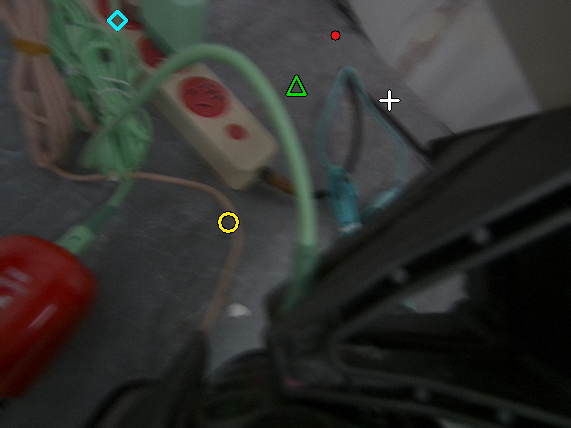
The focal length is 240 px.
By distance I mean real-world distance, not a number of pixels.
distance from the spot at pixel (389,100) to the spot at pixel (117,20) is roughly 0.336 m
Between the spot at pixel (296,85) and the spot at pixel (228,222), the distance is 0.183 m.
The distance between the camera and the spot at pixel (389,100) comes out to 0.356 m.
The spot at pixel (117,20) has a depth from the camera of 0.151 m.
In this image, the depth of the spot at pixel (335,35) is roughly 0.358 m.
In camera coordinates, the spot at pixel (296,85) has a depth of 0.280 m.
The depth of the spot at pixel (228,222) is 0.188 m.
